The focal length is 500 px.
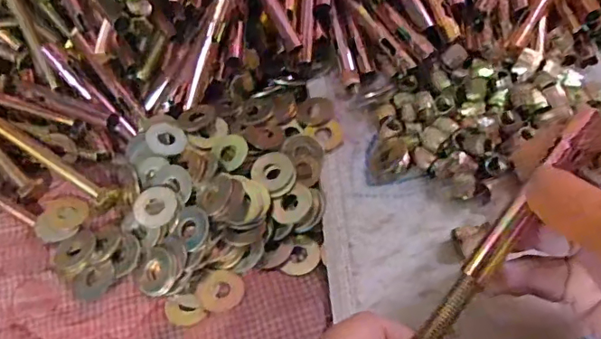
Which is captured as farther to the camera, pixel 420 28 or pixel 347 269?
pixel 420 28

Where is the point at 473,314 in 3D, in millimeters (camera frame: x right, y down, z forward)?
(83, 69, 243)

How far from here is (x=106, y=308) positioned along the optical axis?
26.2 centimetres

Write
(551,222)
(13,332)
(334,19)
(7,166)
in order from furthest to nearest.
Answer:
(334,19), (7,166), (13,332), (551,222)

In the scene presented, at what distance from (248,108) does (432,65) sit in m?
0.119

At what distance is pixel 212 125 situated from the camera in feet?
1.026

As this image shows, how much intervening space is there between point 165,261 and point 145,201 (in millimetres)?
39

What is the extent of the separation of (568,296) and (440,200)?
0.079 m

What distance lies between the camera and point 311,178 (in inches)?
11.48

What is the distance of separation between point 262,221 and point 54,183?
0.138m

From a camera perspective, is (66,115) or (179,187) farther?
(66,115)

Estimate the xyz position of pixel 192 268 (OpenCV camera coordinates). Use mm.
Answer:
(-57, 52, 266)

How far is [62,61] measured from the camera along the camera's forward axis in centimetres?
31.7

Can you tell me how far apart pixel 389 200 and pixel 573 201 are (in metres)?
0.105

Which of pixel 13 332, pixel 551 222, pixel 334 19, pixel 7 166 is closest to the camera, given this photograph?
pixel 551 222

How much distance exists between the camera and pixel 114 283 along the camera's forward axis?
0.881 ft

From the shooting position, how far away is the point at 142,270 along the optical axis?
0.890ft

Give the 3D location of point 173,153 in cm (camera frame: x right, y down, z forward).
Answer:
(-7.6, -1.0, 30.0)

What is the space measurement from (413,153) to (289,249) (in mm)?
92

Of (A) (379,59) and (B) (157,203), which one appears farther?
(A) (379,59)

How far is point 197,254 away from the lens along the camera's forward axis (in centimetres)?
26.8

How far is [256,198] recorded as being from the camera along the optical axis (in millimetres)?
284

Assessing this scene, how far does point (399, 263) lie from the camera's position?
262 millimetres
